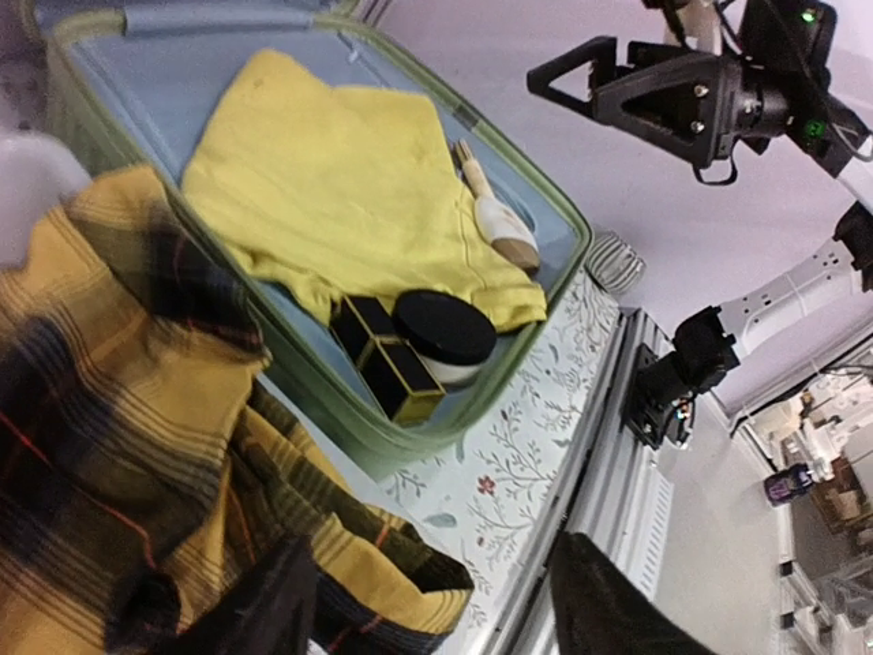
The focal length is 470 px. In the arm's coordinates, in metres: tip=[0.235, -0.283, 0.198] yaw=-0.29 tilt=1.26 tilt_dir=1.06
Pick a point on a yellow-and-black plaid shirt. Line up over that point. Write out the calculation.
Yellow-and-black plaid shirt: pixel (124, 384)
Where the gripper would land: (246, 609)
Error right in the image ≈ -0.084 m
Error up in the image ≈ 0.052 m
Image right, in the arm's axes = (cos(yaw), sin(yaw)) = (cos(-0.29), sin(-0.29)) = (0.958, -0.286)
Image up, in the arm's axes = (-sin(yaw), cos(yaw)) = (0.286, 0.958)
Move = error right × image right + error up × image up = -0.084 × (0.958, -0.286) + 0.052 × (0.286, 0.958) = (-0.066, 0.074) m
New position = tip + move = (0.235, -0.283) + (-0.066, 0.074) = (0.169, -0.209) m
Length of the move = √((-0.066)² + 0.074²) = 0.099 m
Lined up before the move (within 0.02 m)? 0.099 ≥ 0.02, so no
